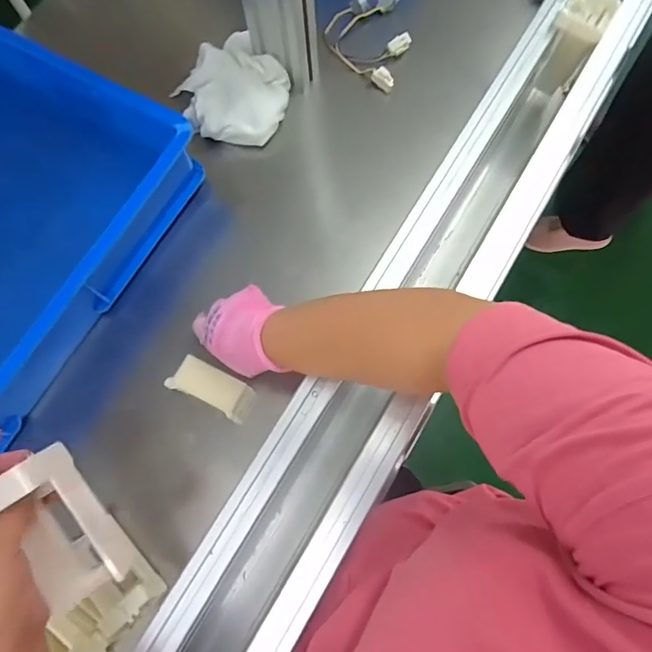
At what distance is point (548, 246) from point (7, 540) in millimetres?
1403

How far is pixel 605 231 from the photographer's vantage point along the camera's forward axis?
4.734 feet

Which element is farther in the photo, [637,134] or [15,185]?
[637,134]

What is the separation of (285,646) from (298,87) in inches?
25.54

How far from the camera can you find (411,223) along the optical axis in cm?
60.9

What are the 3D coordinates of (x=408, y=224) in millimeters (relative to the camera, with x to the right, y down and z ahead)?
(104, -127, 606)

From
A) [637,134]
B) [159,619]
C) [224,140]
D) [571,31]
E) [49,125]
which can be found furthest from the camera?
[637,134]

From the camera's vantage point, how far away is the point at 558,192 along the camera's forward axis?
1.343 m

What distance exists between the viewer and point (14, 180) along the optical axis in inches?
28.70

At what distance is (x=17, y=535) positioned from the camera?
0.982 feet

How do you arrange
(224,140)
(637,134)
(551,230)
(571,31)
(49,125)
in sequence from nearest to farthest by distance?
(571,31)
(224,140)
(49,125)
(637,134)
(551,230)

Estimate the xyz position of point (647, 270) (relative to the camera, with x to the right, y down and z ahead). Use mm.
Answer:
(930, -161, 1401)

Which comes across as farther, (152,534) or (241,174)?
(241,174)

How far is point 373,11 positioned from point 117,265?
516 millimetres

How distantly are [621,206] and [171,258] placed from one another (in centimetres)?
107.1

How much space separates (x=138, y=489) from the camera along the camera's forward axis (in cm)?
57.3

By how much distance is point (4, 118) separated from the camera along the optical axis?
696 millimetres

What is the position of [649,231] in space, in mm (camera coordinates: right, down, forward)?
(924, -271, 1384)

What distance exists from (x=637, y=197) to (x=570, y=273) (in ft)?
1.013

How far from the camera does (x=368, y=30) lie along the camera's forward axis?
2.403ft

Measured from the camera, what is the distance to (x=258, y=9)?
0.586 metres

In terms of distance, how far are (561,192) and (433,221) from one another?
3.077ft
